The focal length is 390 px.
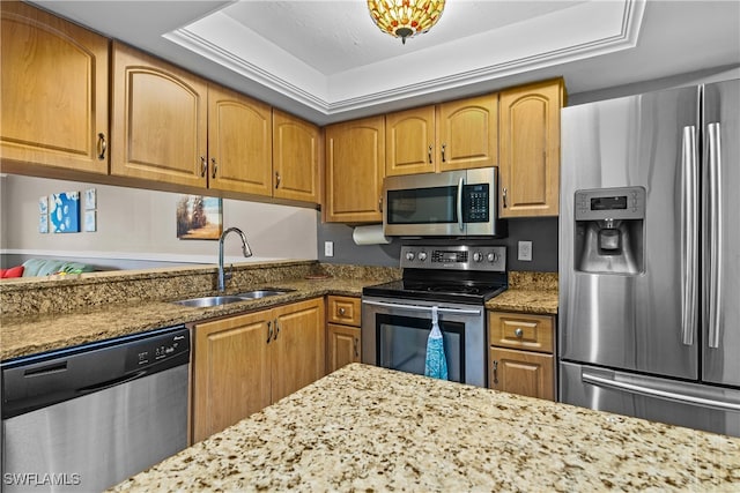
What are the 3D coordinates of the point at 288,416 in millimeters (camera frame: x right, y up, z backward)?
(-139, -290, -664)

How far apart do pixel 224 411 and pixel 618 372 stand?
1807mm

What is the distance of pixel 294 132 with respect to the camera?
2.73 metres

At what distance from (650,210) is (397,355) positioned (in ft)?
4.73

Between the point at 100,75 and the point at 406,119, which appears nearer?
the point at 100,75

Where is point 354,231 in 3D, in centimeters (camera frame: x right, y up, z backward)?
(-12, 12, -310)

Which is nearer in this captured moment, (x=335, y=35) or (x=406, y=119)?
(x=335, y=35)

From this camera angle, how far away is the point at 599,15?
6.01ft

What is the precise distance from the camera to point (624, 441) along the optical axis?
582 millimetres

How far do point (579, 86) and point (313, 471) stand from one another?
8.25 ft

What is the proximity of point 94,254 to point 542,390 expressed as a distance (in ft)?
15.8

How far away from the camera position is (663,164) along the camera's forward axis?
1.61m

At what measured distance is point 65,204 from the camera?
484 cm

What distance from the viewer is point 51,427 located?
124 centimetres

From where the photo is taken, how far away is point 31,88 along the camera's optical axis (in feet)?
4.85

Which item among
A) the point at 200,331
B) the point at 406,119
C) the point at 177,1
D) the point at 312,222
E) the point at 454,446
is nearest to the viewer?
the point at 454,446

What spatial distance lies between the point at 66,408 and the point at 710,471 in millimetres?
1646

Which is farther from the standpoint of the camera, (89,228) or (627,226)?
(89,228)

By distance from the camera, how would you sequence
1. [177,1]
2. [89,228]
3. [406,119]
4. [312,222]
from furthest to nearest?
[89,228]
[312,222]
[406,119]
[177,1]

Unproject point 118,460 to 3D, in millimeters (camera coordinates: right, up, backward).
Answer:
(-916, -779, -1417)

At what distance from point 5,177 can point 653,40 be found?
802 cm

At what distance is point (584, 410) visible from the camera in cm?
69

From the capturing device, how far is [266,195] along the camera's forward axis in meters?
2.52
